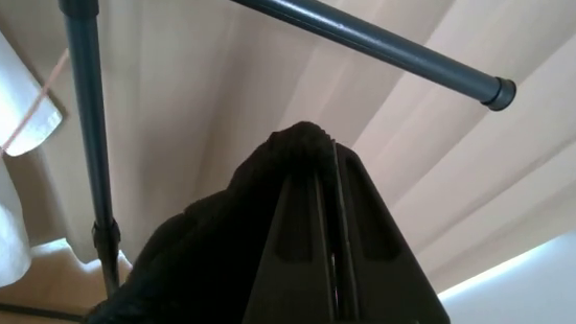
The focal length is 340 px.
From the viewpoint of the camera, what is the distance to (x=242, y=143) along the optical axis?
27.29 inches

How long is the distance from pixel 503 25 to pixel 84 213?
0.980m

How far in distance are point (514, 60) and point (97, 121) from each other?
548 mm

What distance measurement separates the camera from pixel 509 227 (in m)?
0.825

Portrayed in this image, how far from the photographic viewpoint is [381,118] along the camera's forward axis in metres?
0.597

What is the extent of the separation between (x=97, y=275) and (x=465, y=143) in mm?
1167

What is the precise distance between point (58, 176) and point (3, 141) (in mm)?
220

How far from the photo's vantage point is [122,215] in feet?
3.016

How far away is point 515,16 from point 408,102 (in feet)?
0.610

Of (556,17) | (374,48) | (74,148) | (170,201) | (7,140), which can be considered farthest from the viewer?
(170,201)

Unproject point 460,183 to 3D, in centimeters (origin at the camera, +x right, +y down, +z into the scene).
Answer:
(37.2, 4.6, 71.3)

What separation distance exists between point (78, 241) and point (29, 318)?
26.6 cm

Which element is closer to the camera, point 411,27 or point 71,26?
point 71,26

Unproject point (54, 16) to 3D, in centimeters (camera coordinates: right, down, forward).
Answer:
(-33.5, -21.0, 50.3)

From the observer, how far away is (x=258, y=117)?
24.89 inches

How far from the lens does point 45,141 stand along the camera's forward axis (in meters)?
0.635

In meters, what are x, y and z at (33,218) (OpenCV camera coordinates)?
(-0.655, 0.147, 0.893)

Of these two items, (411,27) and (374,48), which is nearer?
(374,48)

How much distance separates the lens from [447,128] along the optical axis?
600 mm

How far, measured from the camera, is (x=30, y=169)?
0.708m

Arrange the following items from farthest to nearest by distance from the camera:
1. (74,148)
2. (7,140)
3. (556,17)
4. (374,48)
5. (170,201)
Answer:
(170,201) > (74,148) > (7,140) > (556,17) > (374,48)

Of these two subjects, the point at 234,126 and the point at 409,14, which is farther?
the point at 234,126

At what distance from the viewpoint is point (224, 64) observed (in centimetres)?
55.8
